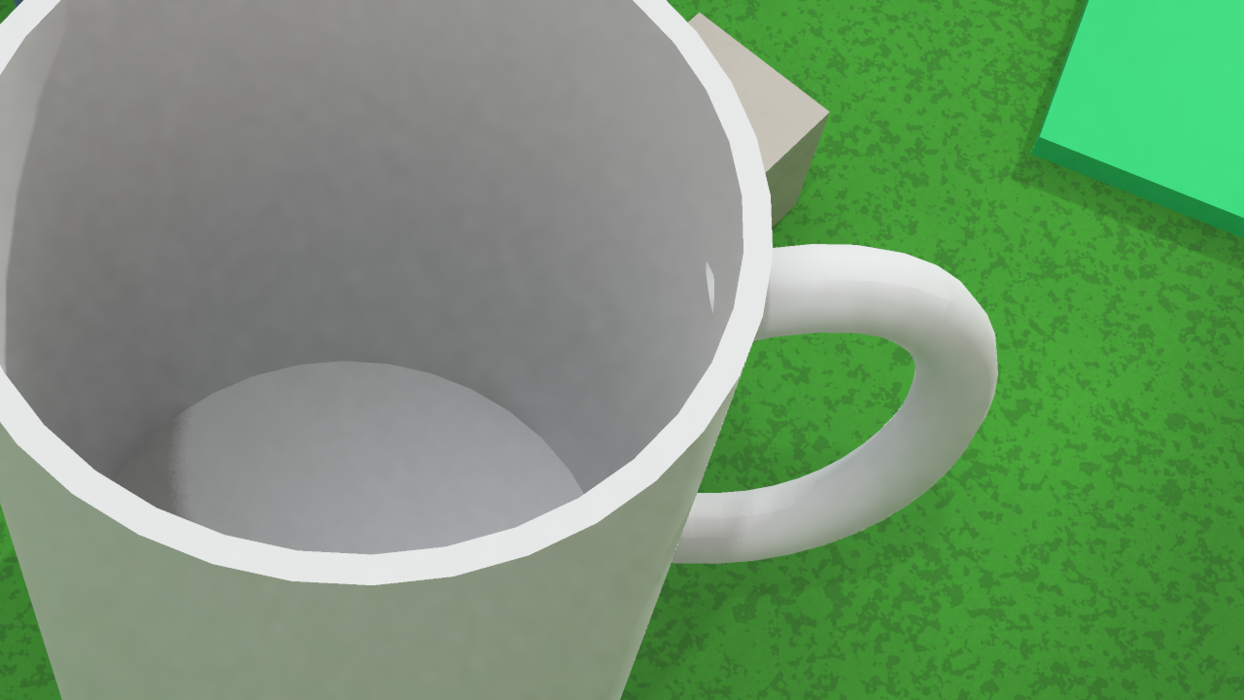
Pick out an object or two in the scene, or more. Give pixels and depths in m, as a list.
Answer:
- mug (405,343): 0.313 m

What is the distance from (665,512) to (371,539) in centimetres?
10.2

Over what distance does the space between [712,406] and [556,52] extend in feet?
0.191

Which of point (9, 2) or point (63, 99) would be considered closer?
point (63, 99)

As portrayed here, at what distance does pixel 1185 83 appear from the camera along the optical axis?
36.5 cm

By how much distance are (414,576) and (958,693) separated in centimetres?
14.1

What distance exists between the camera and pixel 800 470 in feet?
1.064

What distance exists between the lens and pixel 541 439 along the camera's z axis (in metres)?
0.317

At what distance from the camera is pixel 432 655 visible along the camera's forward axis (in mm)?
208

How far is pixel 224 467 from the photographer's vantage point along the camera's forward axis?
30.8 centimetres

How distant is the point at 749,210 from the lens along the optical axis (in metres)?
0.214

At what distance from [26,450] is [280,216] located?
3.66 inches

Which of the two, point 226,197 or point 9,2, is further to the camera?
point 9,2

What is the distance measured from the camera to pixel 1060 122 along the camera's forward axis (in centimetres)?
35.7

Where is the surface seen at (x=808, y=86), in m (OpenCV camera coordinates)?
(0.032, -0.045, 0.360)

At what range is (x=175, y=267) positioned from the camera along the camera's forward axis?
0.910 ft

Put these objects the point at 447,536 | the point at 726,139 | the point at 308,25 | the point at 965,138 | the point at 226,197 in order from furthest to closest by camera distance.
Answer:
the point at 965,138 → the point at 447,536 → the point at 226,197 → the point at 308,25 → the point at 726,139

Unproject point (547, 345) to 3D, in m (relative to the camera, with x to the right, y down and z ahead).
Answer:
(-0.010, -0.001, 0.295)
